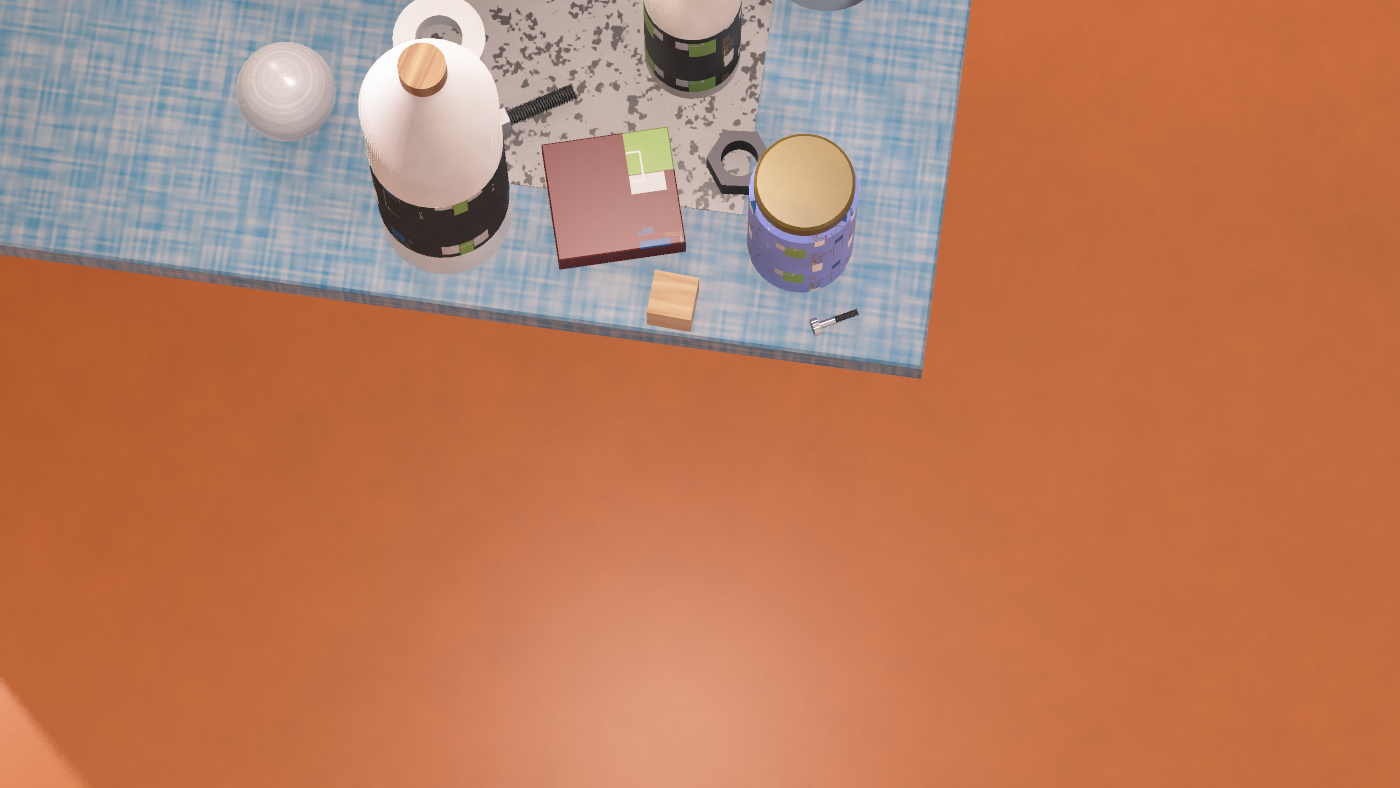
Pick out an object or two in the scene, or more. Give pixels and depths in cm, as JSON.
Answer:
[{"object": "bottle", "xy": [436, 155], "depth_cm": 303.7}, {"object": "block", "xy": [672, 300], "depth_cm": 323.8}]

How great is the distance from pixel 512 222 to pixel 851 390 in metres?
0.947

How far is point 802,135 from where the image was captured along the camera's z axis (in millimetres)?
3148

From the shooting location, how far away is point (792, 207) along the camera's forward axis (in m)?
3.136

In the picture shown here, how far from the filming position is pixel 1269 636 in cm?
413.4

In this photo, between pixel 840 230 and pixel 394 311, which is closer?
pixel 840 230

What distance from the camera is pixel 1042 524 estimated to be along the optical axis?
13.642 feet

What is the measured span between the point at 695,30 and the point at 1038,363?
1.090 metres

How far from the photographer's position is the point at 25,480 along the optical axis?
13.667 feet

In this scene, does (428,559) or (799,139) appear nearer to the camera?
(799,139)

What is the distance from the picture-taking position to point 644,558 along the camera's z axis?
13.615ft

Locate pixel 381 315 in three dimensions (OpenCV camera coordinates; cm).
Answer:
(-27.4, -6.8, 420.3)

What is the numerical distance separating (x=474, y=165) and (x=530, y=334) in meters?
1.134

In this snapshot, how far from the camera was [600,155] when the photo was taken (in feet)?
10.725

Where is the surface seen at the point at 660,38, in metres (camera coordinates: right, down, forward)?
(-0.026, -0.233, 3.204)

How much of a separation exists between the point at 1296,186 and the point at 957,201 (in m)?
0.294

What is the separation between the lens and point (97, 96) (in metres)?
3.304
